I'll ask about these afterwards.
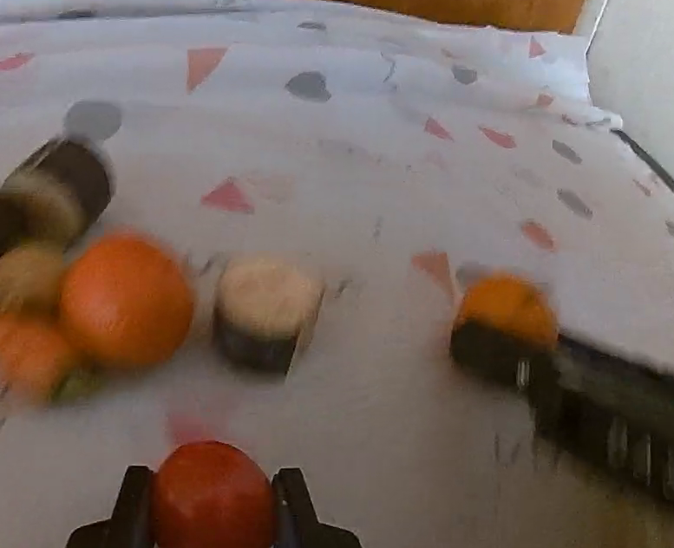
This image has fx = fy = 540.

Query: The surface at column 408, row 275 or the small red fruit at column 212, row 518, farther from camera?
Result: surface at column 408, row 275
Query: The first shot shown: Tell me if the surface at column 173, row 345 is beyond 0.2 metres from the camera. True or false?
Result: false
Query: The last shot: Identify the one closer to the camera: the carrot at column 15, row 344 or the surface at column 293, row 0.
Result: carrot at column 15, row 344
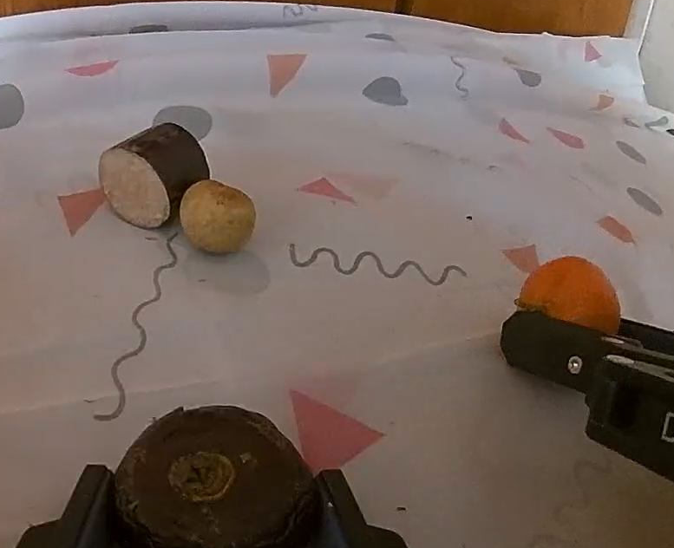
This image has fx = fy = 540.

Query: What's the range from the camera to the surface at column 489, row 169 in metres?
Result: 0.290
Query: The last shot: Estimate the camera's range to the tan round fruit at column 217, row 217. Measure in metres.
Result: 0.174
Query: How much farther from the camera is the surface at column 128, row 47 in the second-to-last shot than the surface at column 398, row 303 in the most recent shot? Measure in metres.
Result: 0.073
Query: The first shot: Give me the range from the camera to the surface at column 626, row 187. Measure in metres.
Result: 0.422
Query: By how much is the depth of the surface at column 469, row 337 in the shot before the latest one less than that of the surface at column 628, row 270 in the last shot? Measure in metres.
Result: 0.066
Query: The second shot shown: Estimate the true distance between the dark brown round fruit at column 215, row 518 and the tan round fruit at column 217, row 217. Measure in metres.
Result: 0.107
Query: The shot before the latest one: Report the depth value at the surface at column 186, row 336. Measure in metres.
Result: 0.160
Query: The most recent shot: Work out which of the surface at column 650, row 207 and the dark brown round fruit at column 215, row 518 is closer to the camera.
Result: dark brown round fruit at column 215, row 518
